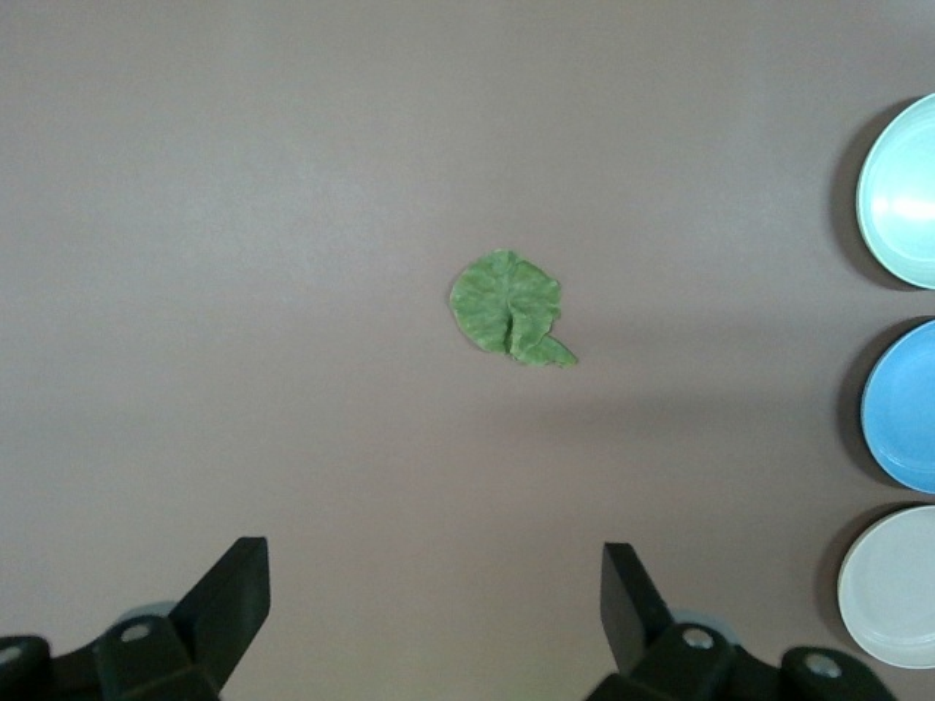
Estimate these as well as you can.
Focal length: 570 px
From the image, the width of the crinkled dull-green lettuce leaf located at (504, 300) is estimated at 9.8 centimetres.
